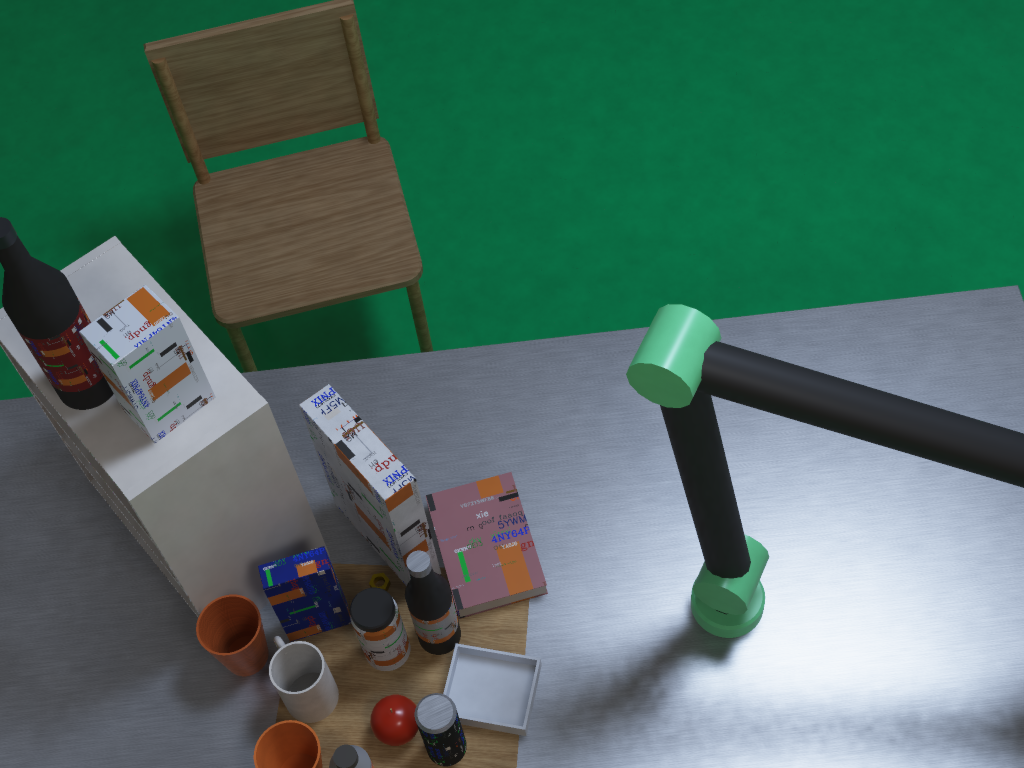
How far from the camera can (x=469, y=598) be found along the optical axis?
1998 mm

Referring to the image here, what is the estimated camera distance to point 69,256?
3651 millimetres

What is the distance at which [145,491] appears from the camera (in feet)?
5.524

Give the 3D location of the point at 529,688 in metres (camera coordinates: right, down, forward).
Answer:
(0.024, 0.412, 1.947)

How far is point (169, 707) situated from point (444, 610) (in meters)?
0.418

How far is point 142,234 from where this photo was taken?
367.2 cm

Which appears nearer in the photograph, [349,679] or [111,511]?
[349,679]

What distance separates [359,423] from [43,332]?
1.407ft

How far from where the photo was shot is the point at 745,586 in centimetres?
186.9

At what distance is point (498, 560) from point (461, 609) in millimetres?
89

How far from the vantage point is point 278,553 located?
1.979 m

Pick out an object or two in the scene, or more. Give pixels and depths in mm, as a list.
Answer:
- book [486,545]: 2041 mm
- box [368,482]: 1822 mm

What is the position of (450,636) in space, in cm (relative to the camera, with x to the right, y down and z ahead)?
(-8.3, 34.2, 195.3)

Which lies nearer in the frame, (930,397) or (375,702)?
(375,702)

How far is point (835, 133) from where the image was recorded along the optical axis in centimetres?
368.3

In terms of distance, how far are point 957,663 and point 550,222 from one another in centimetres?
190.7

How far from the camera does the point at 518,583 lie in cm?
200.5

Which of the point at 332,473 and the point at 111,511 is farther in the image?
the point at 111,511
